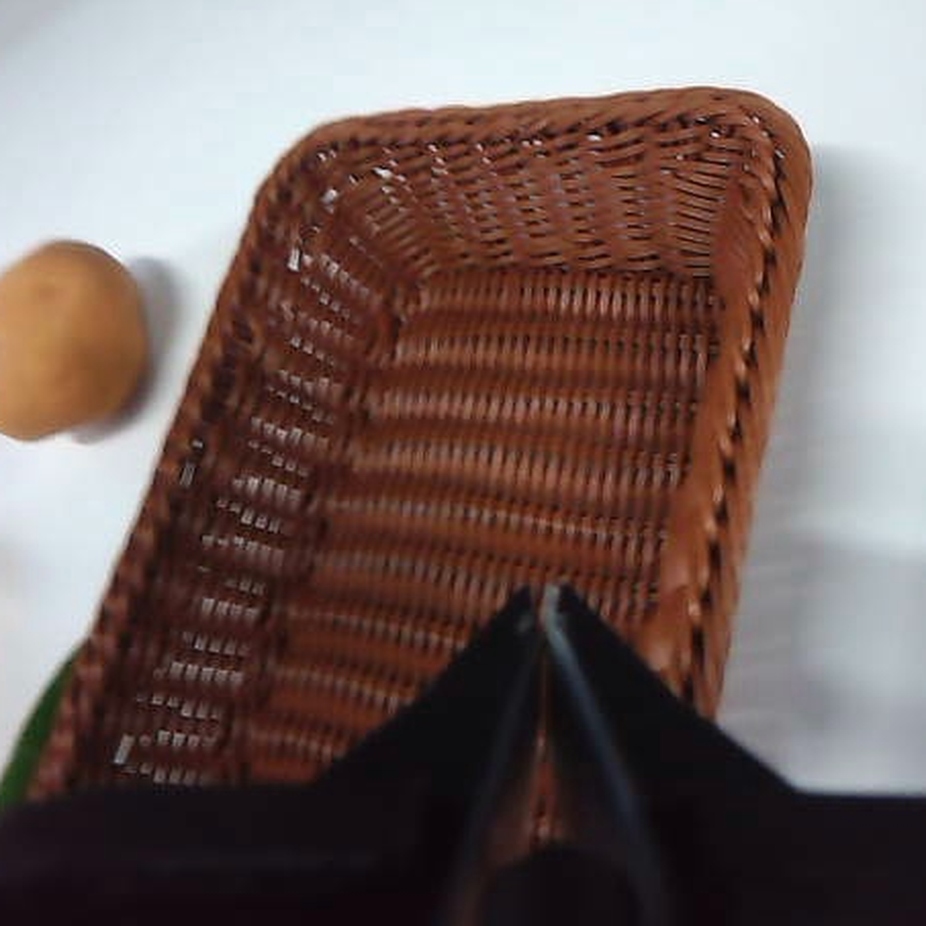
If you push the tan potato sideways from its right side, as seen from the camera, does it move away from the gripper or toward the gripper?
Answer: away from the gripper
Turning the image 90 degrees clockwise, in which half would the tan potato land, bottom or top?
Answer: top
